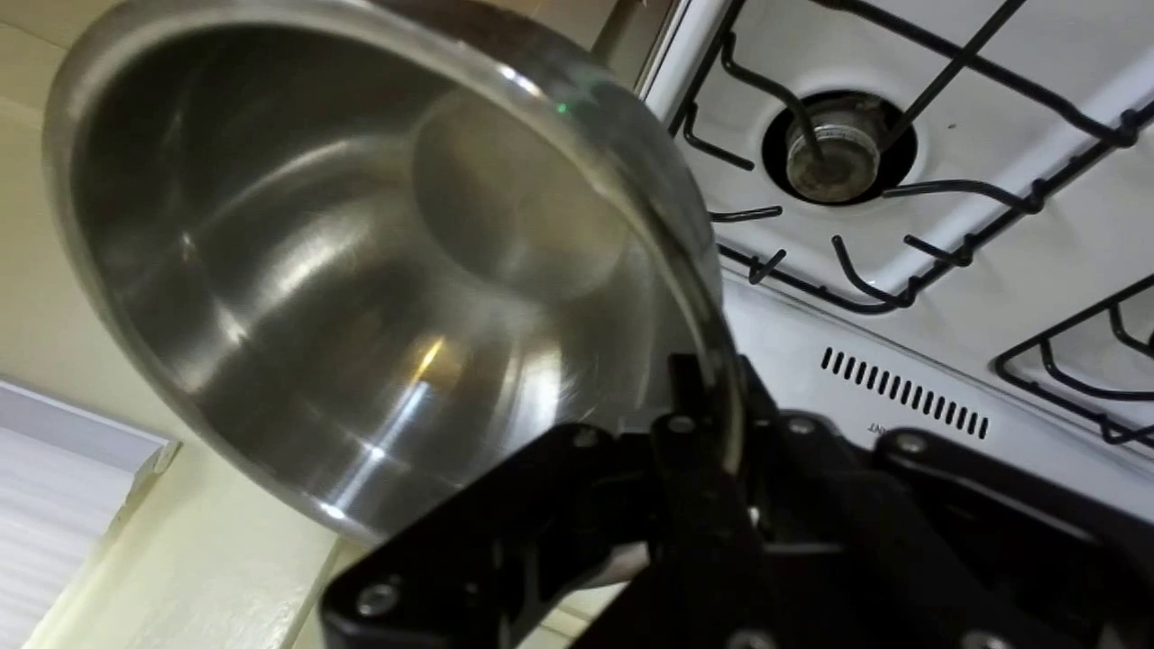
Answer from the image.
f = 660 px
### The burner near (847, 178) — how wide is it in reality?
About 0.10 metres.

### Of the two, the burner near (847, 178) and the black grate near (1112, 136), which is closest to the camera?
The black grate.

